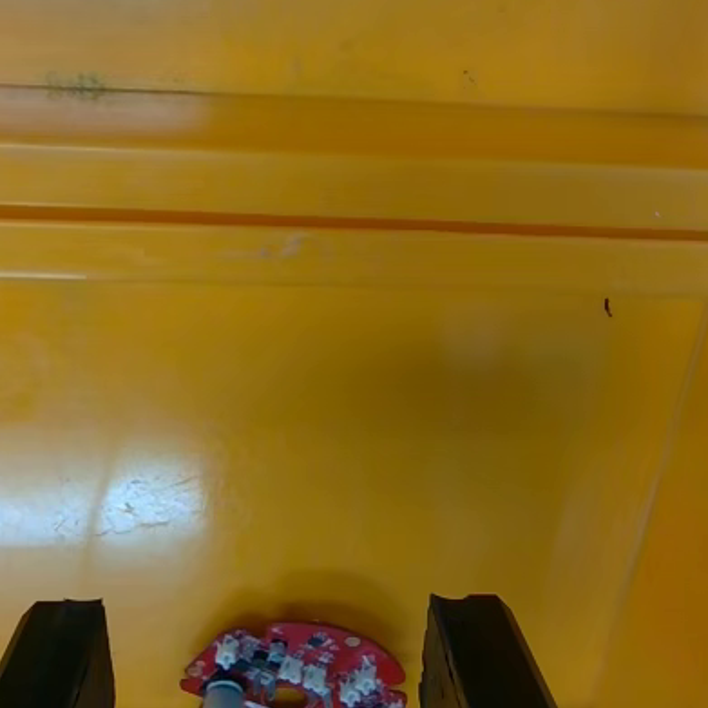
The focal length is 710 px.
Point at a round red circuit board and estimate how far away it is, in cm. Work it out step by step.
Position in the image: (325, 674)
Edge pixels: (181, 680), (393, 686)
Span in pixels = sqrt((393 - 181)^2 + (686 - 680)^2) = 212 px
Actual span ≈ 9.0 cm
Distance = focal length * actual span / span in pixels = 710 * 9.0 / 212 = 30.1 cm
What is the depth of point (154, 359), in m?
0.251
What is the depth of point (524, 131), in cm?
20.1
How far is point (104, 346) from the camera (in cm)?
24.9
